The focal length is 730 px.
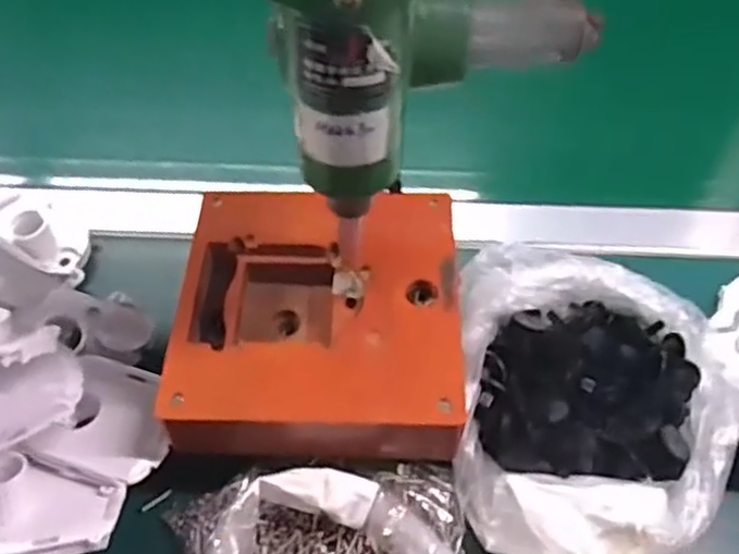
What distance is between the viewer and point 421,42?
273 millimetres

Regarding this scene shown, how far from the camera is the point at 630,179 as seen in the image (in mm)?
1150

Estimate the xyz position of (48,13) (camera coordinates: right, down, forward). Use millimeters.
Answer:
(-715, -587, 1596)

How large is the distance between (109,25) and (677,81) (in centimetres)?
130.2

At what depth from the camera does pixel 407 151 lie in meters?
1.21

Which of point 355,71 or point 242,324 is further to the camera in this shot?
point 242,324

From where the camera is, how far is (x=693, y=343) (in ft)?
1.42

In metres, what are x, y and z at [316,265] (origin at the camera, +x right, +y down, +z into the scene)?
(-0.031, -0.007, 0.415)

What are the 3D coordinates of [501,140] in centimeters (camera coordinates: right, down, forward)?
(21.4, -22.2, 119.4)

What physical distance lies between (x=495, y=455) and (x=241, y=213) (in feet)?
0.65

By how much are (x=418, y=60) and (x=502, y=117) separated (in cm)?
93.5

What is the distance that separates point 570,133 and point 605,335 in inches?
31.33

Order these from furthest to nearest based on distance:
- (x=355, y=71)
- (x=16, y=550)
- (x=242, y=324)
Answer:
(x=242, y=324), (x=16, y=550), (x=355, y=71)

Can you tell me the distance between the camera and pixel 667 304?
44.2cm

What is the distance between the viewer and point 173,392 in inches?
14.07

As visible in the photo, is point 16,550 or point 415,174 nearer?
point 16,550

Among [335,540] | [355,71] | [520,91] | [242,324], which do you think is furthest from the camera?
[520,91]

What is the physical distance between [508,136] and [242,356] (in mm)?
903

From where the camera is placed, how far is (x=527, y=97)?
3.765ft

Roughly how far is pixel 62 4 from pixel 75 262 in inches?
54.18

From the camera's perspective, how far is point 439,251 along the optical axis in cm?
40.7

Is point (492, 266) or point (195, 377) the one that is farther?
point (492, 266)

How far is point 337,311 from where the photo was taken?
0.40m
